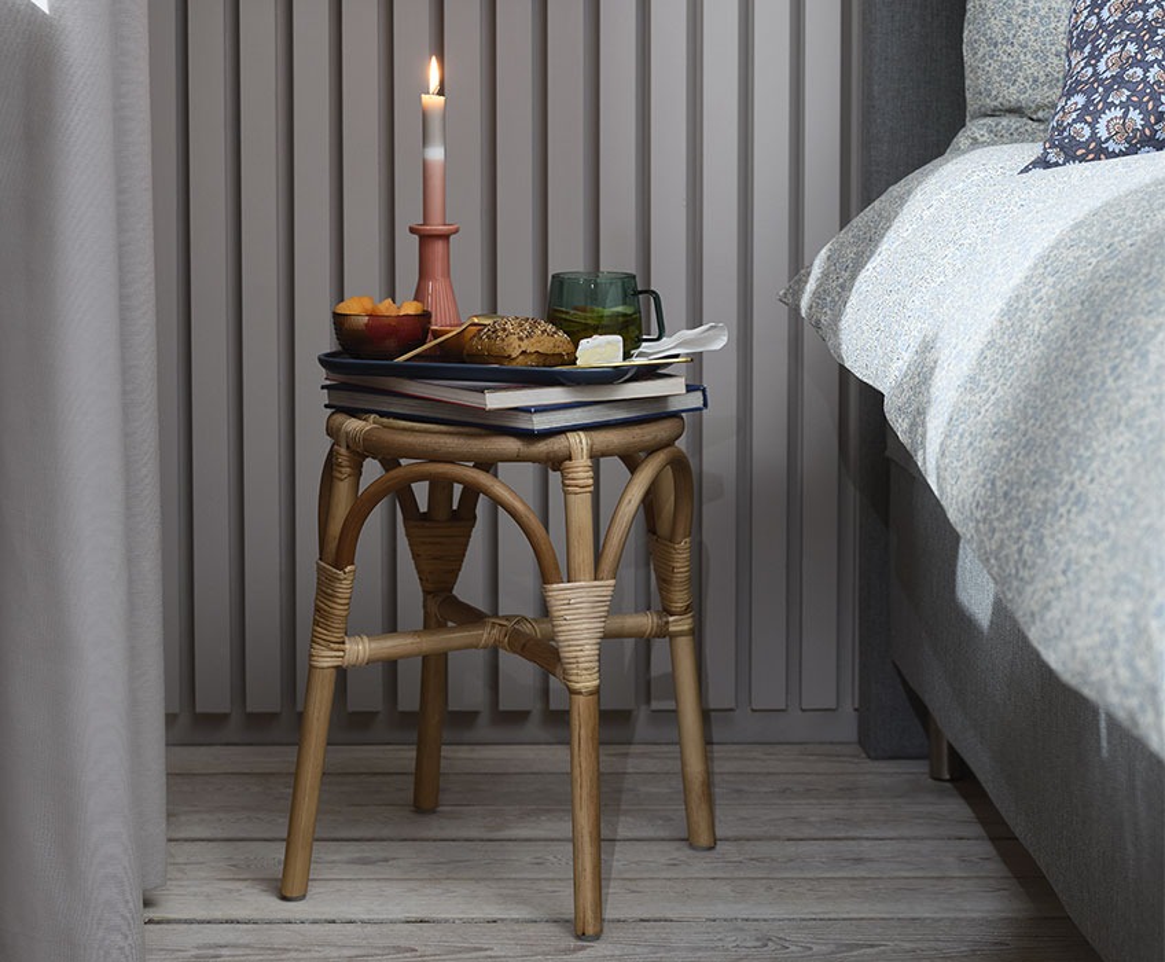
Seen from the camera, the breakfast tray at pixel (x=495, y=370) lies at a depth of 2.02 m.
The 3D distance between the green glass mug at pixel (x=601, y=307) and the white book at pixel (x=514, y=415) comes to 0.17 m.
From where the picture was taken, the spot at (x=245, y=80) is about 2.57 m away.
